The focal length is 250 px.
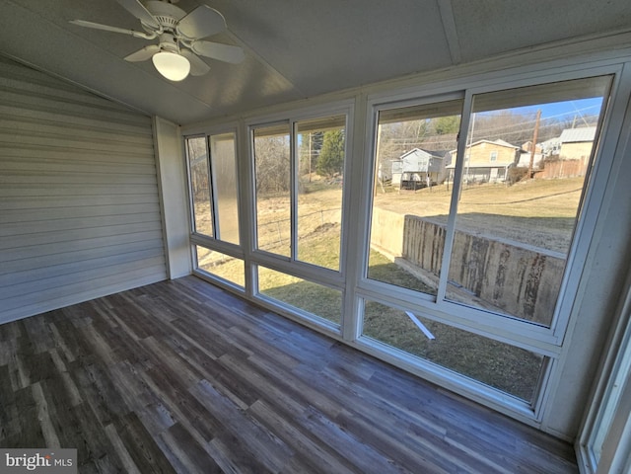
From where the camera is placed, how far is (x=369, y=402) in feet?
6.55

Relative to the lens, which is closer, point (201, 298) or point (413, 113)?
point (413, 113)

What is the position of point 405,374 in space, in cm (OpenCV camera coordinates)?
(82, 126, 229)

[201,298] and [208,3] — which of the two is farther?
[201,298]

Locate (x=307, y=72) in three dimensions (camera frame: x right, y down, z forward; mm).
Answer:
(-72, -1409, 2146)

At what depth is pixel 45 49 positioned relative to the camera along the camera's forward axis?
2.42m

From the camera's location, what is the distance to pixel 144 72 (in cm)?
263

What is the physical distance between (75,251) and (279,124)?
10.7 ft

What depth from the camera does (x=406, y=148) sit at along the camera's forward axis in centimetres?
213

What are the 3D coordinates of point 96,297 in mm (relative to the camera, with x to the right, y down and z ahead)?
(-3188, 881, 3635)

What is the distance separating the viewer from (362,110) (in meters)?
2.21

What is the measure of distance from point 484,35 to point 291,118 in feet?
5.84

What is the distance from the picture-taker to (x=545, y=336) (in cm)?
170

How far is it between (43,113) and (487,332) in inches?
203

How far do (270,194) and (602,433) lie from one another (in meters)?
3.37

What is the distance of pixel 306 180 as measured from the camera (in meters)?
2.84

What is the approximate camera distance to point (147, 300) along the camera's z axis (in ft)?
11.8

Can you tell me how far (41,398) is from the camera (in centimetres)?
195

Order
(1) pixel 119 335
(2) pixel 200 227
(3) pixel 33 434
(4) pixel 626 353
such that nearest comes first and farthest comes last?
1. (4) pixel 626 353
2. (3) pixel 33 434
3. (1) pixel 119 335
4. (2) pixel 200 227

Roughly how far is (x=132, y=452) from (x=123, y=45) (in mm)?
3199

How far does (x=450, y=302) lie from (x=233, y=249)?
2921 mm

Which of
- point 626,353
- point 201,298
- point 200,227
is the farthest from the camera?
point 200,227

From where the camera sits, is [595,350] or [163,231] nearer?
[595,350]
